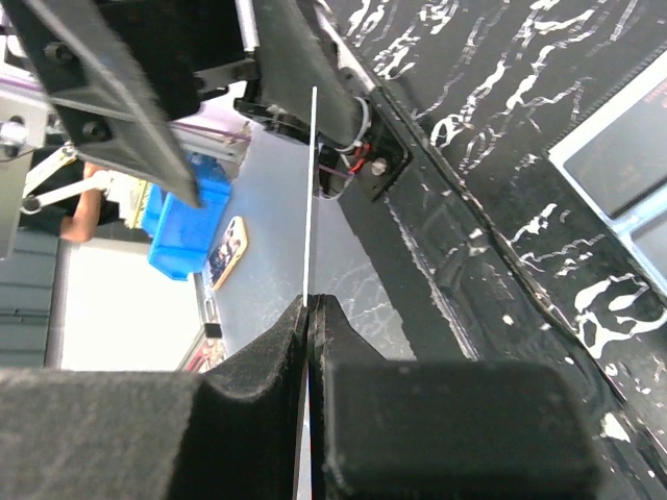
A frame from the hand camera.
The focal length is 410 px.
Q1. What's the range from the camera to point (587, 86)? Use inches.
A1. 11.4 inches

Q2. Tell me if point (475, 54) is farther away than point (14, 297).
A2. No

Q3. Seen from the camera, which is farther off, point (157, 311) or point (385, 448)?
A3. Point (157, 311)

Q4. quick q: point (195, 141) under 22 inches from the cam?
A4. No

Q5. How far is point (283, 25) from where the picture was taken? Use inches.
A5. 6.4 inches

